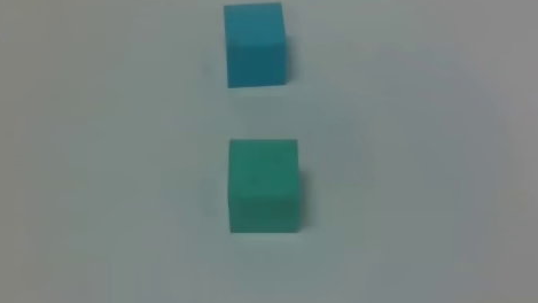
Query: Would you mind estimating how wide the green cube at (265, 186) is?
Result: Around 4.0 centimetres.
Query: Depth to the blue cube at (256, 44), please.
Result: Around 45.6 centimetres.
